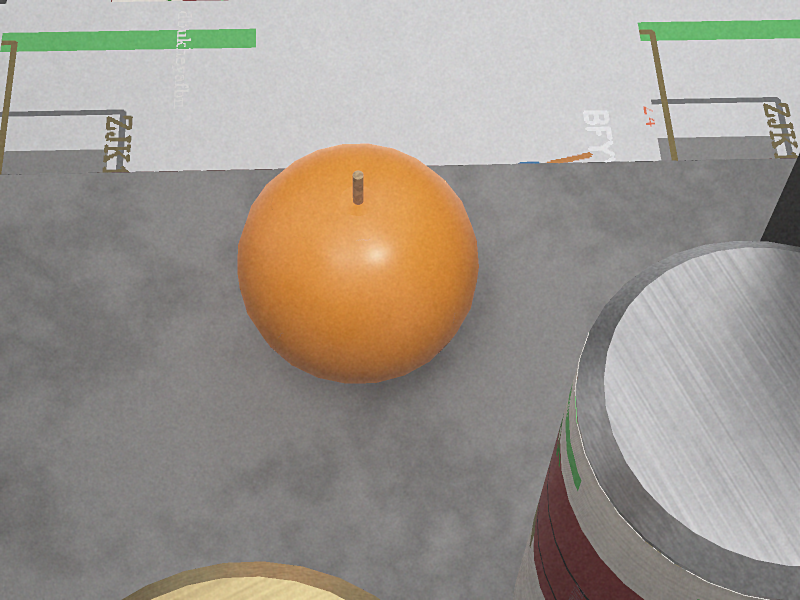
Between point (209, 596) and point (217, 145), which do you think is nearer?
point (209, 596)

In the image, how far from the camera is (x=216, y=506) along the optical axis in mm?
346

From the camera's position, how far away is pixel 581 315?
0.376m

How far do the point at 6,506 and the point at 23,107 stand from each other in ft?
0.410

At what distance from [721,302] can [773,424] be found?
0.077ft

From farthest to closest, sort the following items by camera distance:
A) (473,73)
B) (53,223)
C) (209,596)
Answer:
(473,73), (53,223), (209,596)

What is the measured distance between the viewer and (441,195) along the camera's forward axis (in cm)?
33.6

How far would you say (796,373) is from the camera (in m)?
0.230

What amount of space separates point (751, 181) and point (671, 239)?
0.106 feet

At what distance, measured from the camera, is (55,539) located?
13.39 inches

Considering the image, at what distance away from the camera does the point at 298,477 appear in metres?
0.350

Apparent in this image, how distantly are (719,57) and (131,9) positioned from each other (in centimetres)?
18.0

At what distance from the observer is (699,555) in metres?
0.215

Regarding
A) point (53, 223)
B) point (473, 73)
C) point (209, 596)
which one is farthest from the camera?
point (473, 73)

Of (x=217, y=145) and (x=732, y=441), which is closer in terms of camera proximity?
(x=732, y=441)

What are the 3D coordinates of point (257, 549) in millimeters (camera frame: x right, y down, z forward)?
(-35, 61, 340)

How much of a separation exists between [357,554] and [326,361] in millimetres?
48

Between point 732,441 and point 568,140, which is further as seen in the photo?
point 568,140

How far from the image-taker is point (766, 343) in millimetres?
233

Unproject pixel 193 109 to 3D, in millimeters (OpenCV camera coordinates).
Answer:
(-60, -56, 408)

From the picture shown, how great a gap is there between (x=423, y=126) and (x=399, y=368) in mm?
97

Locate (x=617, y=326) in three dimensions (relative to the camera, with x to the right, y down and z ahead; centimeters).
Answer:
(3.6, 0.4, 23.4)

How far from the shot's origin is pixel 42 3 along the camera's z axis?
428 mm
